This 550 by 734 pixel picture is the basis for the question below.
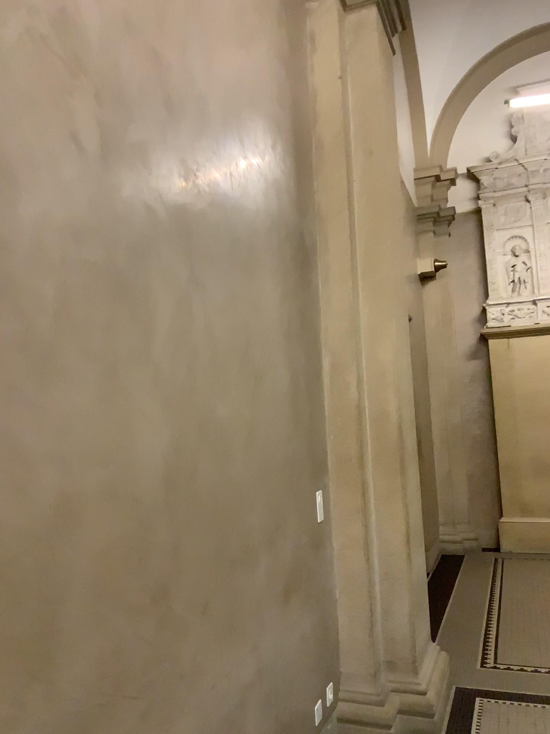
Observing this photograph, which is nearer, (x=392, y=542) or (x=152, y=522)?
(x=152, y=522)

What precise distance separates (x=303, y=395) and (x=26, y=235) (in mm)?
1865

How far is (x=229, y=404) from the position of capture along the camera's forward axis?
2.12 metres

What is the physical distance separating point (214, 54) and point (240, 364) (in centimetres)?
113

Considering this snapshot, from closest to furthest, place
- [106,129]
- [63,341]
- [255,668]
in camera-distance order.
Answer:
[63,341] < [106,129] < [255,668]

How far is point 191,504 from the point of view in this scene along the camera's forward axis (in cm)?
182

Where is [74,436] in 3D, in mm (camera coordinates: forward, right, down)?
(1341, -442, 155)

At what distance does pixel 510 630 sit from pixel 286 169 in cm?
361

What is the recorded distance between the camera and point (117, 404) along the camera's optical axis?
1.50 meters

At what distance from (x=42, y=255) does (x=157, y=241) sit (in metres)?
0.50

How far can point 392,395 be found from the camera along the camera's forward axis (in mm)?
3391

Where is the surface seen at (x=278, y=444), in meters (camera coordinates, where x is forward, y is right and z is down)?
(2.54, 0.01, 0.33)

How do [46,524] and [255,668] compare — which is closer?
[46,524]

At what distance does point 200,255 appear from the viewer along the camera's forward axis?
2.00 m

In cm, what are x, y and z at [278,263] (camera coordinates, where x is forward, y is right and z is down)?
(271, 1, -45)

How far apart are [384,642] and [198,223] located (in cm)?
239

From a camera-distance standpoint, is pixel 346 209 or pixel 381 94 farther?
pixel 381 94

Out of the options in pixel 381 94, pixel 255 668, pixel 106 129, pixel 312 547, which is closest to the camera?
pixel 106 129

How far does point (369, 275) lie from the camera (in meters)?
3.34

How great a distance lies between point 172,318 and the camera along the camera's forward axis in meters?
1.79

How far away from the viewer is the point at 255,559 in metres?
2.23

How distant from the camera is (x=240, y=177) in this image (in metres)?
2.38

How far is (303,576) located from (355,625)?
0.57 m
